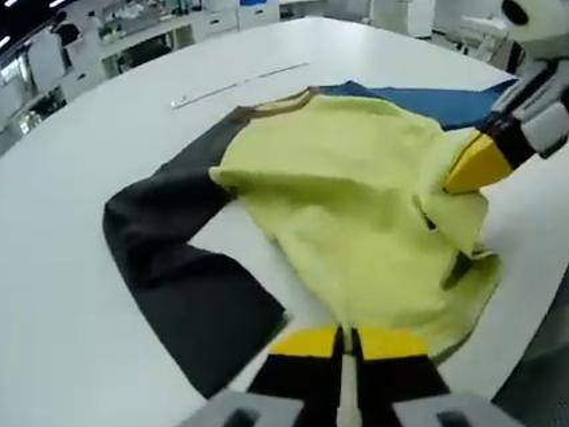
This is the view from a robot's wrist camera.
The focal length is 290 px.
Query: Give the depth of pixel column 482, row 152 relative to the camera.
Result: Around 5.5 inches.
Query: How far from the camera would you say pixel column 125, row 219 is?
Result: 10.1 inches.
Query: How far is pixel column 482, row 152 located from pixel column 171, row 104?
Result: I'd say 20.5 inches.
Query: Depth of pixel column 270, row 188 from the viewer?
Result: Approximately 10.3 inches.
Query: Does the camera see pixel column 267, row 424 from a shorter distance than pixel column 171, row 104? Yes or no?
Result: yes
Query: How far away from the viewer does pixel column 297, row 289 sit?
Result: 8.0 inches from the camera.
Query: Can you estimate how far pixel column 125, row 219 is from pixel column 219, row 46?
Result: That's roughly 30.3 inches.
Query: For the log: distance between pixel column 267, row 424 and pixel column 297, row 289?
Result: I'd say 5.9 inches.
